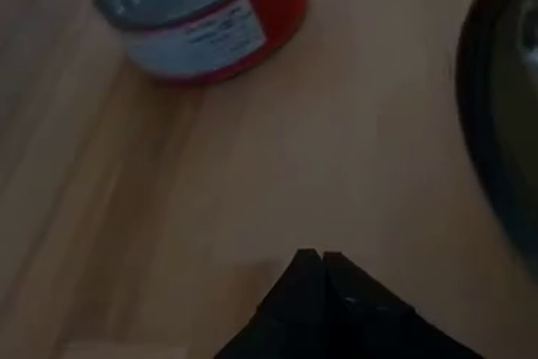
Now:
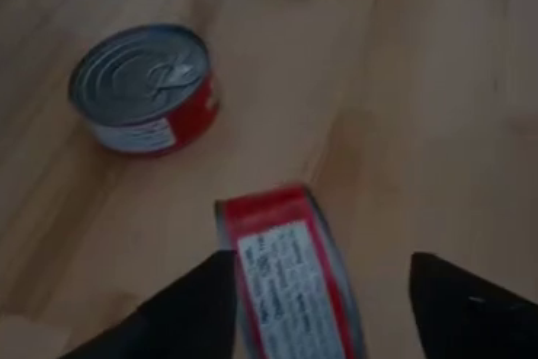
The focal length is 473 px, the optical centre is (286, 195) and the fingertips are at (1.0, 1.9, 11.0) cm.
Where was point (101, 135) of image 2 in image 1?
[153, 63]
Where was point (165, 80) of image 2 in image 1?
out of view
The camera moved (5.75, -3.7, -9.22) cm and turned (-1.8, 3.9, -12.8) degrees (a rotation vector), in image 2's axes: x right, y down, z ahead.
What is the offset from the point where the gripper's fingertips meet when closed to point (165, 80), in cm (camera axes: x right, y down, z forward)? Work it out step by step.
Match in image 1: out of view, so can't triangulate
Depth by eye ≈ 27.4 cm
Right of the camera = (x − centre x) × depth / focal length = (165 − 286) × 27.4 / 473 = -7.0 cm
Down from the camera = (y − centre y) × depth / focal length = (80 − 195) × 27.4 / 473 = -6.7 cm
From the fingertips = (right, down, depth) − fingertips = (-7.0, -6.7, 27.4) − (1.0, 1.9, 11.0) = (-8.0, -8.6, 16.4) cm
Between the fingers? no
